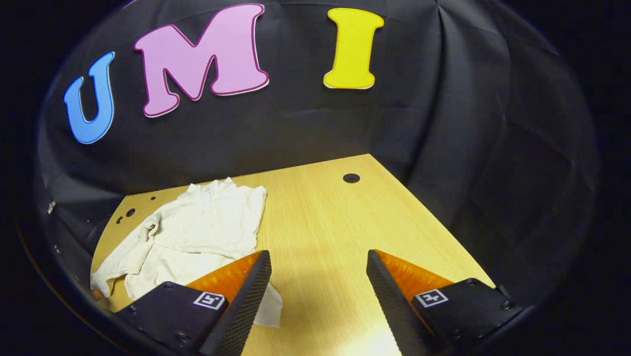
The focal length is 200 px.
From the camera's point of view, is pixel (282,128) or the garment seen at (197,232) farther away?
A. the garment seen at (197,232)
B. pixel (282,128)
B.
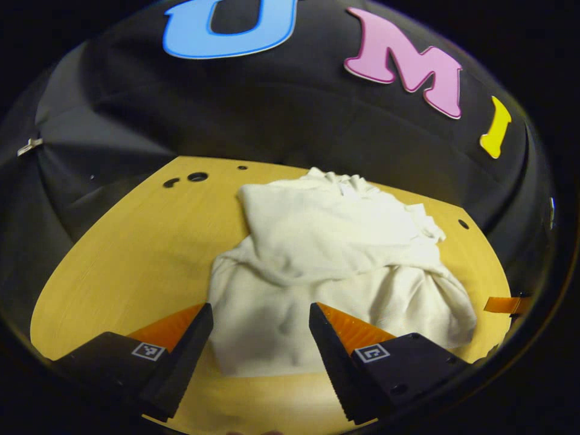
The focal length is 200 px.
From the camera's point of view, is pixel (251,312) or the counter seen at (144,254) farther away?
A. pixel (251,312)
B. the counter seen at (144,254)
B.
